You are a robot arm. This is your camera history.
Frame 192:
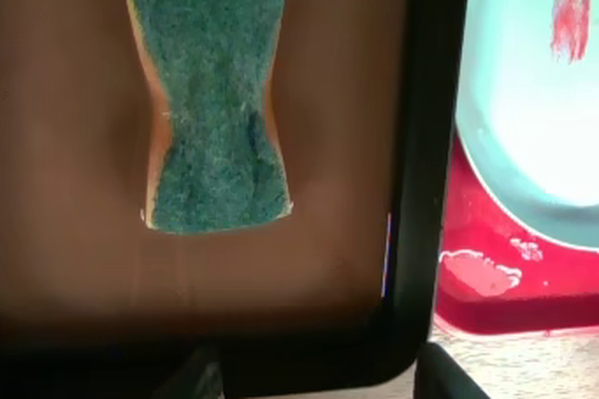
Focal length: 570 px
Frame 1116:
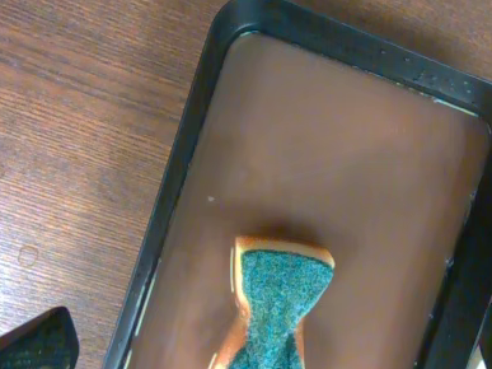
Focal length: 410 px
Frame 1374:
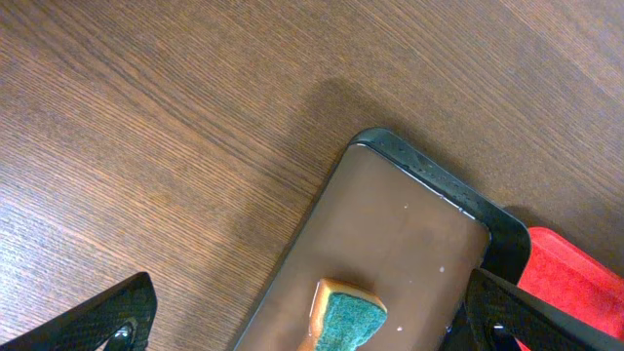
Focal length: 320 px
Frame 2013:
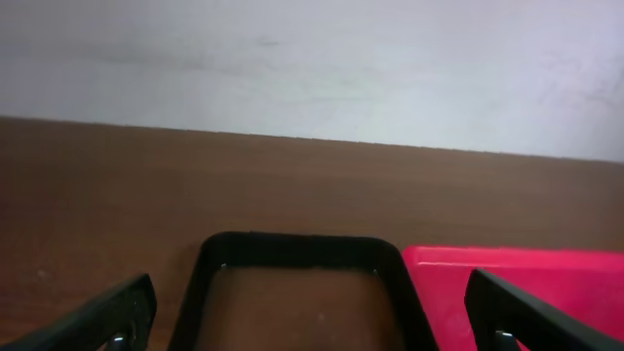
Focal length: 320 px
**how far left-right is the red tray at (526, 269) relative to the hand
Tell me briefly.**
Should be 0.249 m right.

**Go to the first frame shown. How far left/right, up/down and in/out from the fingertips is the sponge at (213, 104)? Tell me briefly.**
That's 0.037 m left, 0.007 m up and 0.115 m forward.

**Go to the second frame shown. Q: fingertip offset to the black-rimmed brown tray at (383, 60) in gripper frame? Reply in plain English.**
To get to the black-rimmed brown tray at (383, 60): 0.056 m right, 0.032 m up and 0.164 m forward.

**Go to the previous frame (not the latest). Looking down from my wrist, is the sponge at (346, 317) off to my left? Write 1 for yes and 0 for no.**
0

